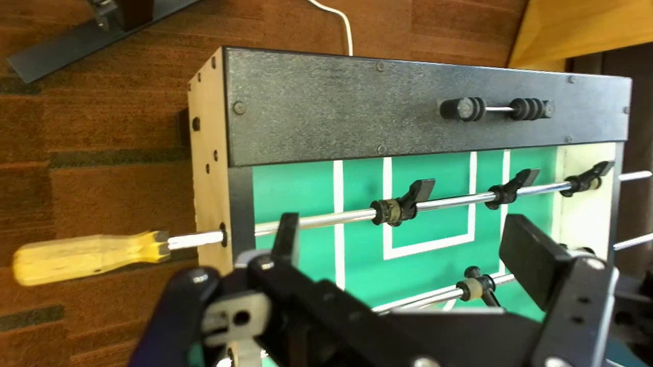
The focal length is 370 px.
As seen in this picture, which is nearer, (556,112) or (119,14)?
(556,112)

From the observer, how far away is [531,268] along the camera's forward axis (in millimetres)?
137

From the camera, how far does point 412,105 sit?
0.48m

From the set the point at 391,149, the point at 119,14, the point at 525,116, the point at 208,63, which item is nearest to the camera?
the point at 208,63

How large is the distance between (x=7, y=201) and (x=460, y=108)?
119.6 centimetres

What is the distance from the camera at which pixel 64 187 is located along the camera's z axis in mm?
1088

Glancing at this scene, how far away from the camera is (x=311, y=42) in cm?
141.3

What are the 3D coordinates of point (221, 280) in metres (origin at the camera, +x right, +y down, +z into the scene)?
(-0.032, 0.028, 0.110)

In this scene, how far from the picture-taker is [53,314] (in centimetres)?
111.1

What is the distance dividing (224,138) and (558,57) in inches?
78.17

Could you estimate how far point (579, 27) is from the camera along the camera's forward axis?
1797 mm

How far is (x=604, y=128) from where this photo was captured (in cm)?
70.5

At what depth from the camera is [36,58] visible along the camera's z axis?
98.5cm

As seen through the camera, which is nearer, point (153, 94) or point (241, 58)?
point (241, 58)

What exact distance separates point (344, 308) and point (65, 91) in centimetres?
126.7

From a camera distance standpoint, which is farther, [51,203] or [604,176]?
[51,203]

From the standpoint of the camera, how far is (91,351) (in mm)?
1171

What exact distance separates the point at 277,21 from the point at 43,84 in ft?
2.45

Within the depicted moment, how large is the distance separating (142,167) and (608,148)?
1.22 meters

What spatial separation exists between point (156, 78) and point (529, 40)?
184.1 cm

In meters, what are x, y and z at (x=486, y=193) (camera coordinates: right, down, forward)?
(0.263, 0.015, 0.626)

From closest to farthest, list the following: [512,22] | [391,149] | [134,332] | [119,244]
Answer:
[119,244] → [391,149] → [134,332] → [512,22]

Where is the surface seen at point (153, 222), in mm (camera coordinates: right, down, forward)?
(-568, 123, 1209)
